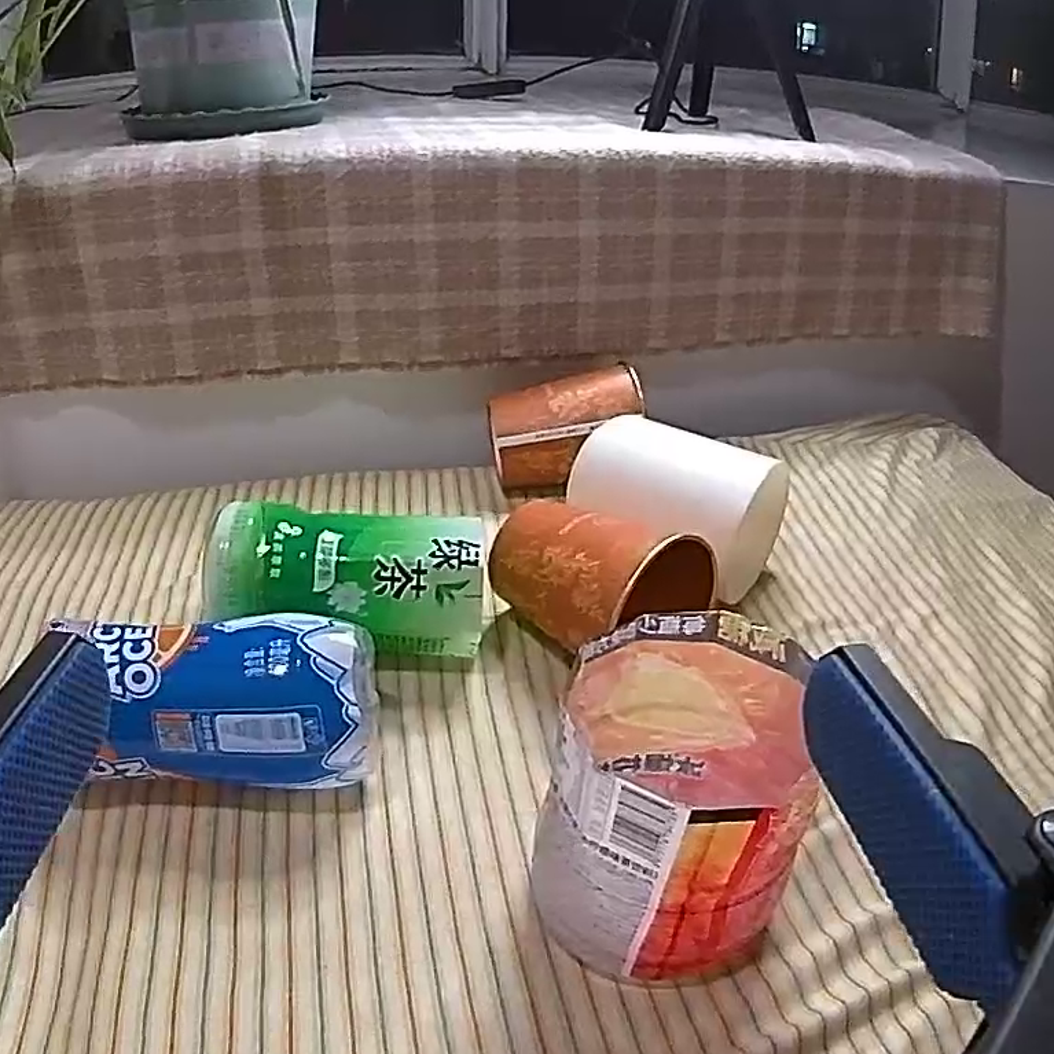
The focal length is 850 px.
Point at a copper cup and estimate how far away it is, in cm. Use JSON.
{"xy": [540, 428], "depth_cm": 46.9}
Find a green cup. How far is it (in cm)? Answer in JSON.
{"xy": [395, 577], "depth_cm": 34.4}
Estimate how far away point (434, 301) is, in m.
0.496
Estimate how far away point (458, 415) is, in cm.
53.2
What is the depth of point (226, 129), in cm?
50.8
